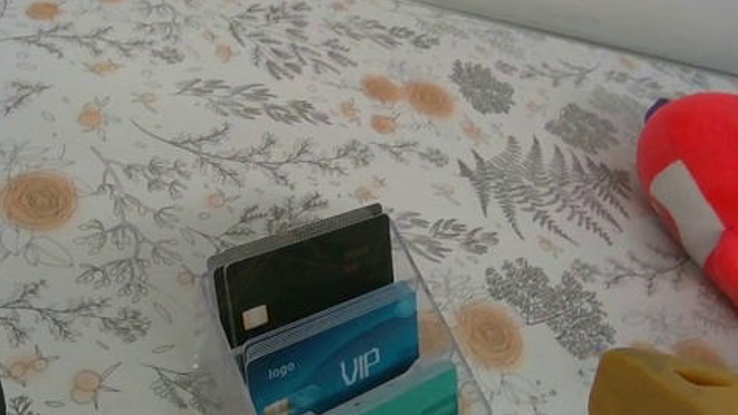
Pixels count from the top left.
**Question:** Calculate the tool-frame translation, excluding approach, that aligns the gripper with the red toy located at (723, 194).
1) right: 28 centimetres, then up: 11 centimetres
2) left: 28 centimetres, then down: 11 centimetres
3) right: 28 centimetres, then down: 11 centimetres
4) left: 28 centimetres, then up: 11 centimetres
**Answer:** 3

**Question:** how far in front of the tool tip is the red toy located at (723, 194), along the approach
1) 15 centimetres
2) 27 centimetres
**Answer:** 2

